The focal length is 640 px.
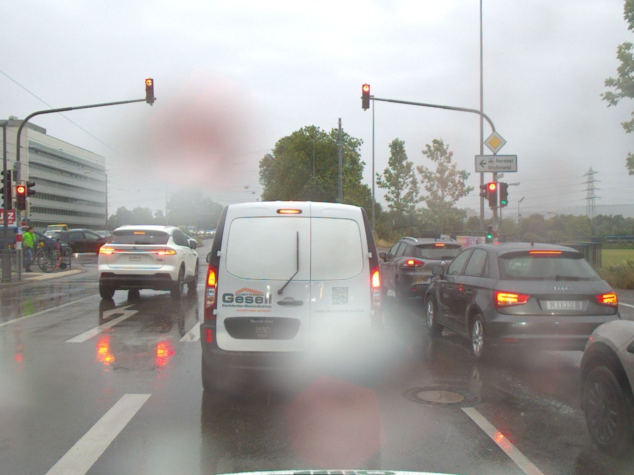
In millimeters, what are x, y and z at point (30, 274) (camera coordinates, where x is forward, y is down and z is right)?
(22396, 1236, -10080)

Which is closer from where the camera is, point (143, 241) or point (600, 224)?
point (143, 241)

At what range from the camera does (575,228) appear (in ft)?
74.1

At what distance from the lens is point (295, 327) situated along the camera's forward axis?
5.74m

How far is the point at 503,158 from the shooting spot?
2321 cm

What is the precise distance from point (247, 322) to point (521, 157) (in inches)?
767

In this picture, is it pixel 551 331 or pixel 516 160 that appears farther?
pixel 516 160

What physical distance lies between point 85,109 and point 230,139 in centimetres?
1900

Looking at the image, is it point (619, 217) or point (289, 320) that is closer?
point (289, 320)

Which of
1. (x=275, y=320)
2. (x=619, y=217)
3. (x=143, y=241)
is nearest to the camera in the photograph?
(x=275, y=320)

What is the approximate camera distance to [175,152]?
14.3 meters

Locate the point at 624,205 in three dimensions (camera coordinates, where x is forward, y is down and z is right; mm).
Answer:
(22028, -1052, 10540)

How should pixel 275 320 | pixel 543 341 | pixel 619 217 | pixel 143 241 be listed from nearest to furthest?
pixel 275 320 < pixel 543 341 < pixel 143 241 < pixel 619 217

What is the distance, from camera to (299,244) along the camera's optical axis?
577cm

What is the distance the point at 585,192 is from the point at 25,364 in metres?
20.5

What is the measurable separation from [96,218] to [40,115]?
1099cm

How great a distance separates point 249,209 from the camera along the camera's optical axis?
5810 mm

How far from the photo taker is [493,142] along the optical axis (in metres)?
23.3

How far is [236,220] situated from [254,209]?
193 millimetres

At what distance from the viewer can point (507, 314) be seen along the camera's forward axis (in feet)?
24.2

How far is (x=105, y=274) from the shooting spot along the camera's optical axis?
1408 centimetres

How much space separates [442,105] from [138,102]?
432 inches

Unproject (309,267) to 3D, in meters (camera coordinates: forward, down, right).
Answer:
(5.74, 0.25, -0.07)
